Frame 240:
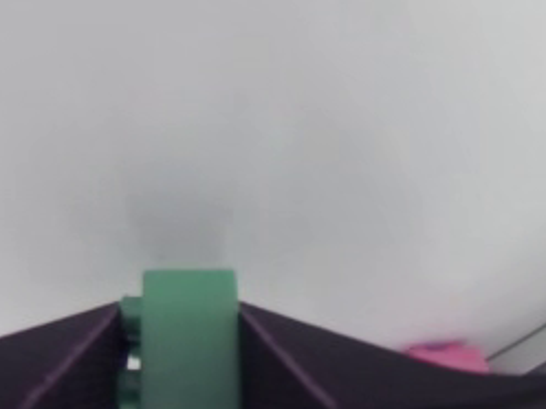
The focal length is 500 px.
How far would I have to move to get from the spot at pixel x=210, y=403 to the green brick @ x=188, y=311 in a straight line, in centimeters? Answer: 1.9
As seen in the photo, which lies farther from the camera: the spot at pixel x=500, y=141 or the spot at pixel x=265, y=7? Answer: spot at pixel x=500, y=141
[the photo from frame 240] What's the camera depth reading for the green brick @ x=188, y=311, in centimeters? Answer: 9.5
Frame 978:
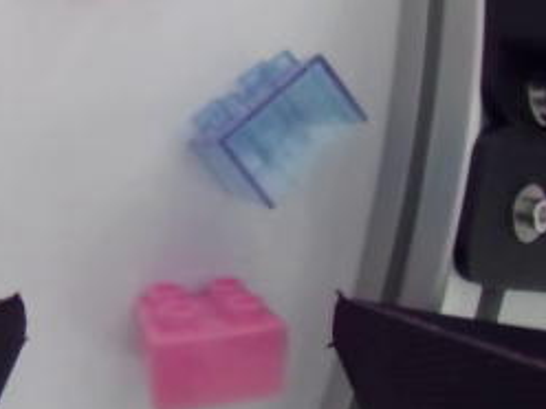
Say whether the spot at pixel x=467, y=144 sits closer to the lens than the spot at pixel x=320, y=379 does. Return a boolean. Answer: true
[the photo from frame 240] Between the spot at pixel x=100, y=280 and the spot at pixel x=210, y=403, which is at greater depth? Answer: spot at pixel x=100, y=280
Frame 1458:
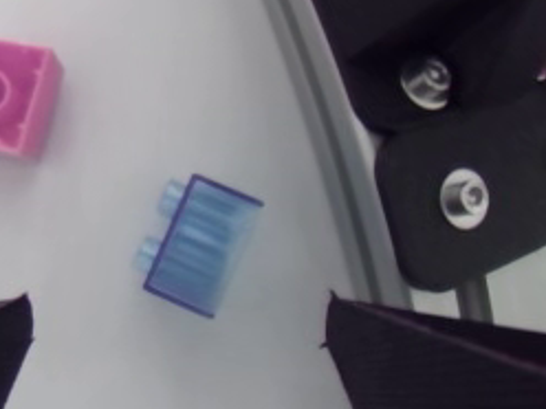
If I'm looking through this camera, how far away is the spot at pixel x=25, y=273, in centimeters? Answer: 13.9
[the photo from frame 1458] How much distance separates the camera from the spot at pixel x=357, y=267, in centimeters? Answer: 15.0
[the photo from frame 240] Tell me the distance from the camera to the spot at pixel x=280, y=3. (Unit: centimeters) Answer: 8.4
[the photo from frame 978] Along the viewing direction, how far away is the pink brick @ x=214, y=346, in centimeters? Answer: 10.5
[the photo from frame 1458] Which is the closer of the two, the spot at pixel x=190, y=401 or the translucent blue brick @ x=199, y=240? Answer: translucent blue brick @ x=199, y=240
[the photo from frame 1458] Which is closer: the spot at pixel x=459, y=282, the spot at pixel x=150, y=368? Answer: spot at pixel x=459, y=282
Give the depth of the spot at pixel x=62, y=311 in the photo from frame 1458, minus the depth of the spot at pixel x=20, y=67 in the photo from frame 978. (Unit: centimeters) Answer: 2.9
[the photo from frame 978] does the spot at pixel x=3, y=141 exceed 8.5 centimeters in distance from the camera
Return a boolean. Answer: true
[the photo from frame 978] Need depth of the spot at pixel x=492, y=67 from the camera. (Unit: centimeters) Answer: 11.2
